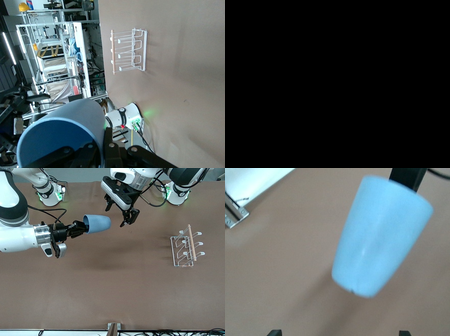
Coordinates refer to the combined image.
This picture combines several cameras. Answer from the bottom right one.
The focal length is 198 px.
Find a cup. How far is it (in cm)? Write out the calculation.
Pixel: (379, 238)
Edge pixels: (354, 293), (402, 185)
Size in pixels = sqrt((402 - 354)**2 + (293 - 185)**2) = 118 px
Actual size ~ 16.1 cm
Depth = focal length * actual size / size in pixels = 198 * 16.1 / 118 = 27.0 cm
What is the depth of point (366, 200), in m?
0.27
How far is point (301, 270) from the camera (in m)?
0.67
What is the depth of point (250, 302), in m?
0.62
